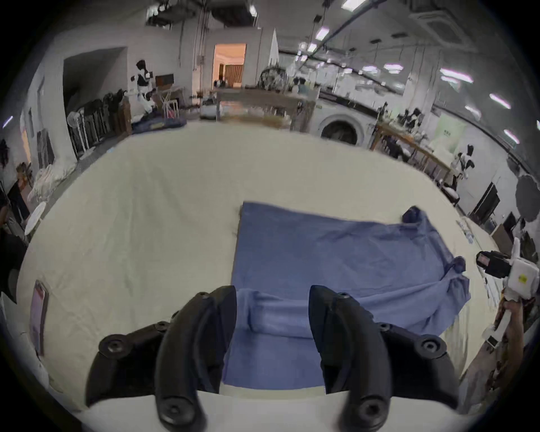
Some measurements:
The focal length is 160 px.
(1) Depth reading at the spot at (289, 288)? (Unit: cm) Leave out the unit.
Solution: 21.9
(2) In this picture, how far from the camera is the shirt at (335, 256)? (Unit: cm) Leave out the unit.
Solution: 26.8
